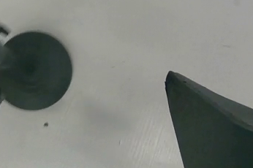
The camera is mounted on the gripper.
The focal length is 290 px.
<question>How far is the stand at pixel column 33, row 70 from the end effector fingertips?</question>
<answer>The distance from the fingertips to the stand at pixel column 33, row 70 is 25.3 cm.</answer>
